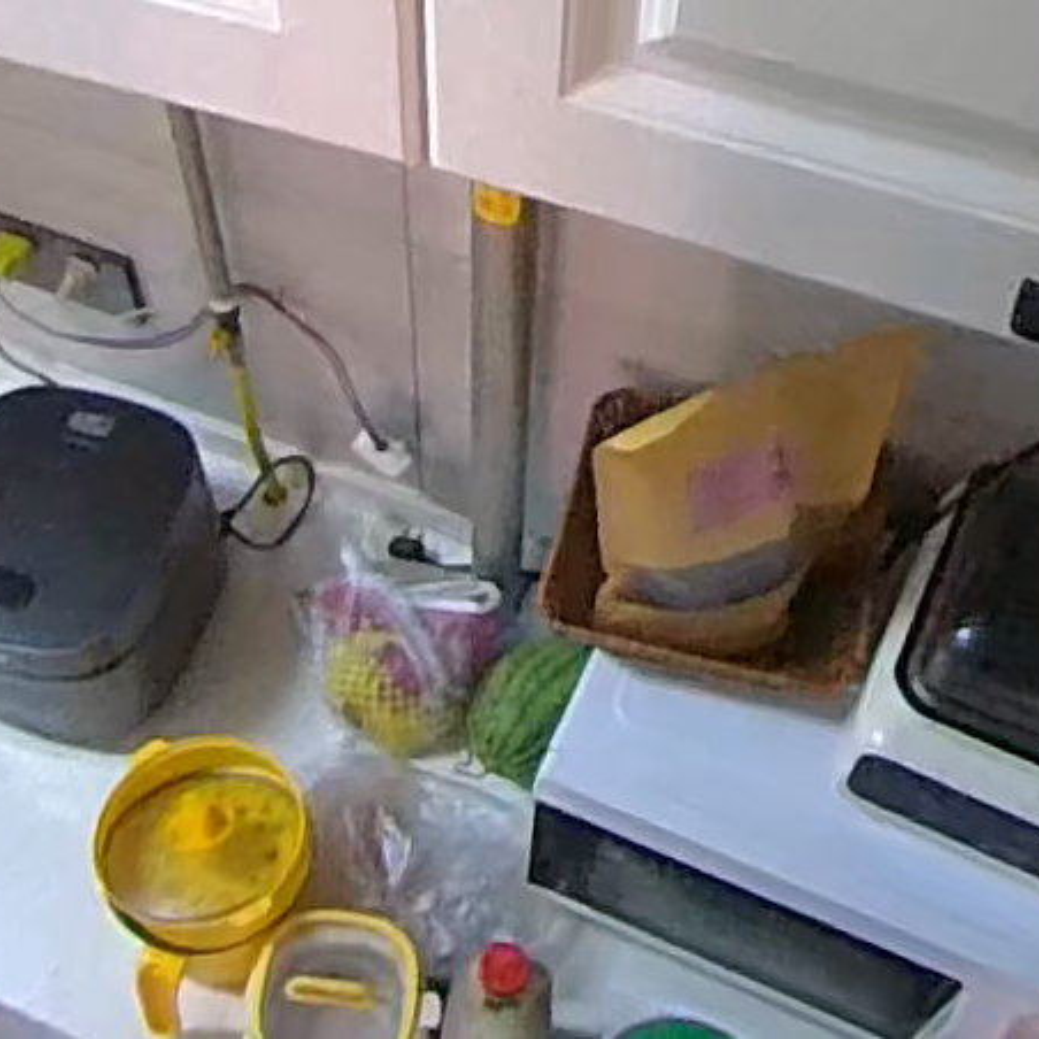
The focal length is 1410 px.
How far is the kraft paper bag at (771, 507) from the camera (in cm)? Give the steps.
Edge pixels: (592, 479), (921, 350)
Actual span ≈ 23.9 cm
Span in pixels = √((921 − 592)² + (479 − 350)²) = 353 px
Depth = focal length × actual span ÷ span in pixels = 1410 × 23.9 ÷ 353 = 95.5 cm
